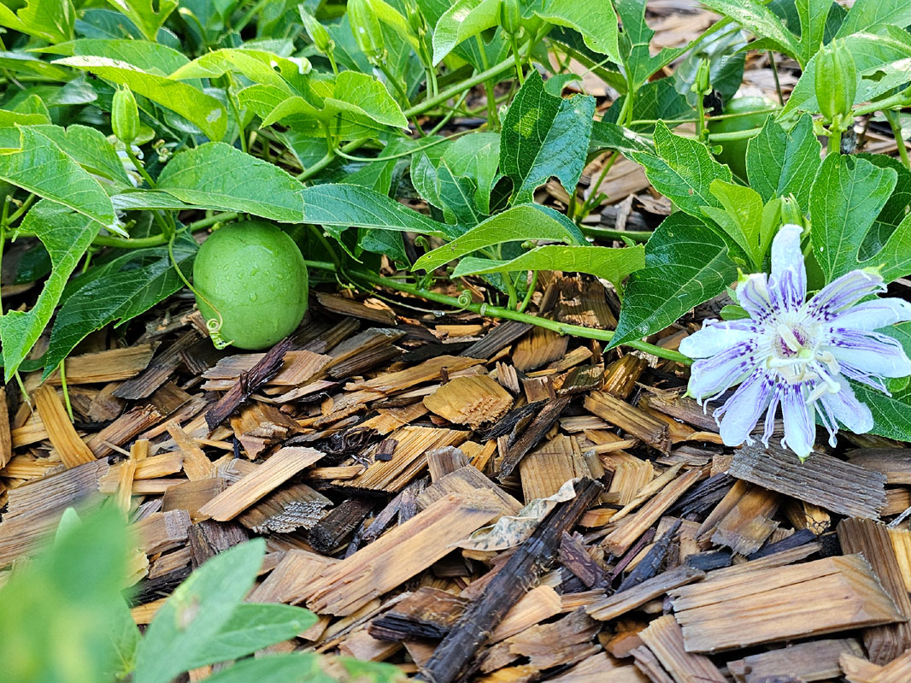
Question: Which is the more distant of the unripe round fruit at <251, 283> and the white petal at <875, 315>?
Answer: unripe round fruit

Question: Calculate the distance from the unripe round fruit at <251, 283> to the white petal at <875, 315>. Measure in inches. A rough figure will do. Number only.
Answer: 10

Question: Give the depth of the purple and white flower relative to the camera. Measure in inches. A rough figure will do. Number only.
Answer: 16

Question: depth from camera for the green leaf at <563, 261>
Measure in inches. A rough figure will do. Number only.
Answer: 18

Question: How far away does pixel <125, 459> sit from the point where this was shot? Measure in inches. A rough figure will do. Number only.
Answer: 20

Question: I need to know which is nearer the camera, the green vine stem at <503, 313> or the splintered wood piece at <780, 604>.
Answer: splintered wood piece

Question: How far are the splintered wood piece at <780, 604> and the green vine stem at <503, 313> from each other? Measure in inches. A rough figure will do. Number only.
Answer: 7

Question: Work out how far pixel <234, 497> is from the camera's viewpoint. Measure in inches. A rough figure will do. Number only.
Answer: 19

